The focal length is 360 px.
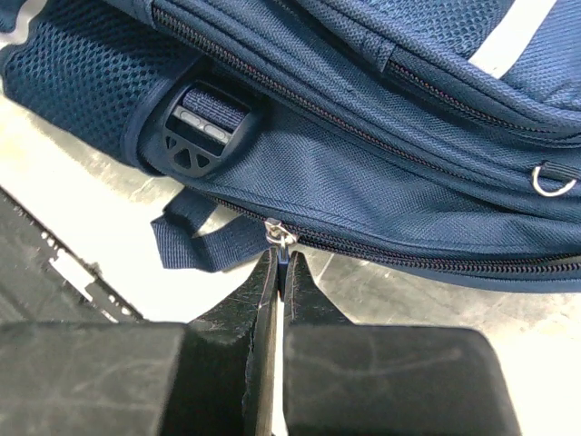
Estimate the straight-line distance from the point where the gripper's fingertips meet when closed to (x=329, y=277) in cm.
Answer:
6.6

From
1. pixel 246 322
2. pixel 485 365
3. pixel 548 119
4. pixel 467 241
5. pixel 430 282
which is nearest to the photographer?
pixel 485 365

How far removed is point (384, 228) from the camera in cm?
13.4

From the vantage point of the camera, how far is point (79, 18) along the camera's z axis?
14.3 cm

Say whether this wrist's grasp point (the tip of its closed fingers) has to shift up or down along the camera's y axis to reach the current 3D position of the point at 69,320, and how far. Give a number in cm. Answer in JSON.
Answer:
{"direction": "down", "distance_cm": 4.4}

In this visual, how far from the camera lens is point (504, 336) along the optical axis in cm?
19.6

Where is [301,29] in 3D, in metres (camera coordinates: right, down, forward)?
(0.001, -0.061, 0.115)

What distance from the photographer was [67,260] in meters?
0.220

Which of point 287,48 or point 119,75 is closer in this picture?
point 287,48

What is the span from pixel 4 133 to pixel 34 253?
89 mm

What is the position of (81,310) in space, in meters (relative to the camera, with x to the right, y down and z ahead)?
(-0.131, 0.057, 0.213)

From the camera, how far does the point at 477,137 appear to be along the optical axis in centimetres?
11.9

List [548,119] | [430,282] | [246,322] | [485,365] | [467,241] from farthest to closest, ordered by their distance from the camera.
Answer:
[430,282], [467,241], [548,119], [246,322], [485,365]

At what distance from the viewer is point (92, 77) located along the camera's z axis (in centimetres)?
14.3

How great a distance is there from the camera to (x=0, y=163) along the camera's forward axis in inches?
9.31

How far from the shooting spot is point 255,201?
14.0cm

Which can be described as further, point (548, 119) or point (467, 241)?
point (467, 241)

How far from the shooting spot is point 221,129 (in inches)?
5.32

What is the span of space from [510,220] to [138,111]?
0.486ft

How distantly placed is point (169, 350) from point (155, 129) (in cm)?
12.9

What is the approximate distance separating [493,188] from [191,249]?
0.515 feet

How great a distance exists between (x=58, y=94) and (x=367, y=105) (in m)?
0.129

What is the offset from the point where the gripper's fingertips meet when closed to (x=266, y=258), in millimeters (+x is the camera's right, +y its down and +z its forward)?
(-6, -3, -16)

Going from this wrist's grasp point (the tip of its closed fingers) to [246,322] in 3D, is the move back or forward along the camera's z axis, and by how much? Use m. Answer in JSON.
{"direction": "back", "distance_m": 0.072}

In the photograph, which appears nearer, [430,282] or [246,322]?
[246,322]

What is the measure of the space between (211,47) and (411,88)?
68mm

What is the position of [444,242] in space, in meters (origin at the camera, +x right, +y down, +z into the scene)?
(0.054, 0.010, 0.131)
